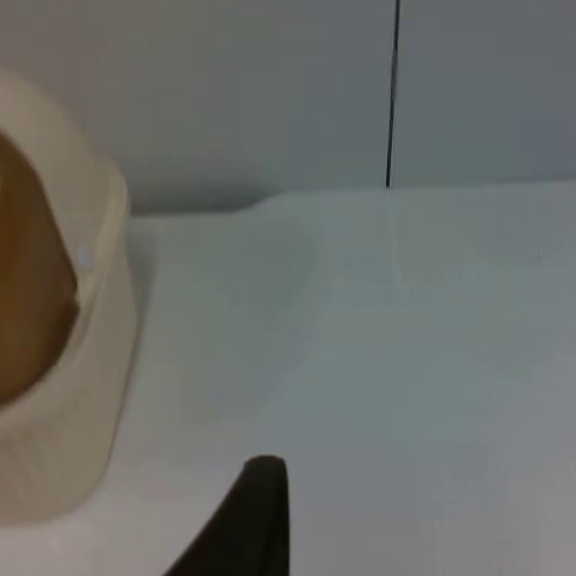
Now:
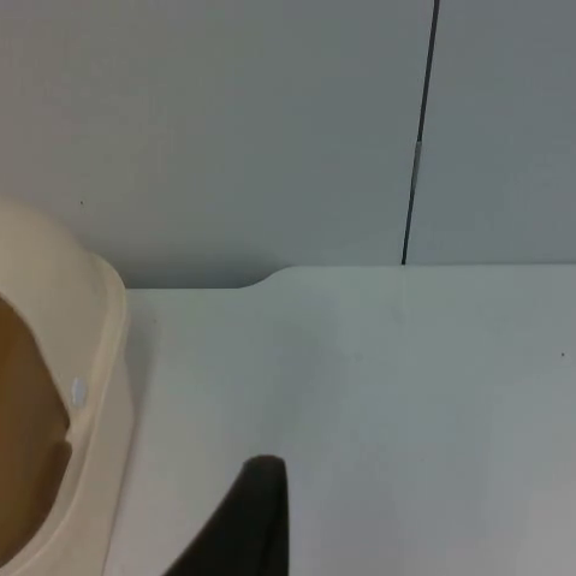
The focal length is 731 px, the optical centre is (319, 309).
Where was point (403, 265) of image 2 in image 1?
[388, 187]
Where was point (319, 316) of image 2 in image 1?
[309, 234]
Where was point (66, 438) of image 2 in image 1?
[74, 298]
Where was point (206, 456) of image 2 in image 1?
[205, 351]
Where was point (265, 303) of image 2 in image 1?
[257, 224]
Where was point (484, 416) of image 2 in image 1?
[465, 311]
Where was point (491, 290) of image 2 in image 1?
[471, 207]
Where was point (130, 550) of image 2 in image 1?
[136, 428]
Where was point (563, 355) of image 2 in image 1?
[540, 258]
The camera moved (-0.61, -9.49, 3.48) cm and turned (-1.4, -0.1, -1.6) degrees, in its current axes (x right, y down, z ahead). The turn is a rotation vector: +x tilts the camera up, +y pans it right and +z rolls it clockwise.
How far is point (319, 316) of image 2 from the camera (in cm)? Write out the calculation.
Match in image 1: (309, 234)
Lens distortion: small
Corrected for the turn = (309, 234) rotated by (1.4, 0.1, 1.6) degrees = (313, 216)
Disparity in y = 216 - 316 = -100 px
Pixels from centre = 216 - 309 = -93 px
Depth = (focal length × move down - pixels from centre × move ahead) / disparity = (731 × (-9.49) - (-93) × 3.48) / (-100) = (-6937.19 - (-323.64)) / (-100) = -6613.55 / (-100) = 66.1 cm
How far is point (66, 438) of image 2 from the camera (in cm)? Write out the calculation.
Match in image 1: (74, 298)
Lens distortion: small
Corrected for the turn = (74, 298) rotated by (1.4, 0.1, 1.6) degrees = (76, 273)
Disparity in y = 273 - 438 = -165 px
Pixels from centre = 273 - 309 = -36 px
Depth = (focal length × move down - pixels from centre × move ahead) / disparity = (731 × (-9.49) - (-36) × 3.48) / (-165) = (-6937.19 - (-125.28)) / (-165) = -6811.91 / (-165) = 41.3 cm
